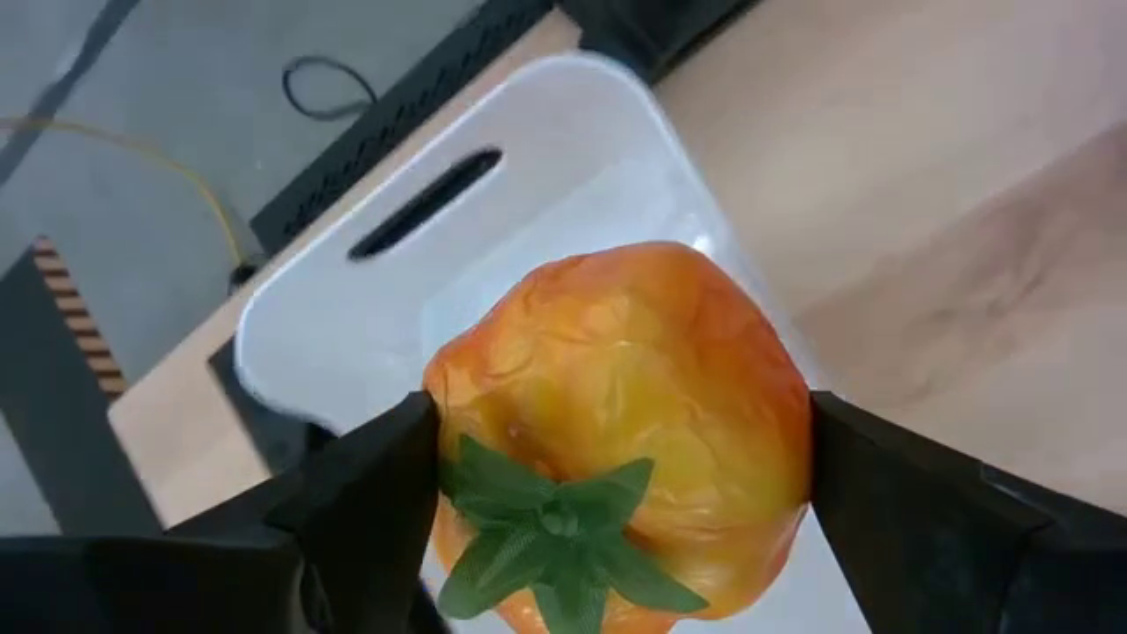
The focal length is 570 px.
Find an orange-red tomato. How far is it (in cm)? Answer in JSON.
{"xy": [620, 367], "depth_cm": 9.0}
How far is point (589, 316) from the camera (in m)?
0.094
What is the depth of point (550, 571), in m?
0.097
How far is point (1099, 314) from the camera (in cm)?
16.8
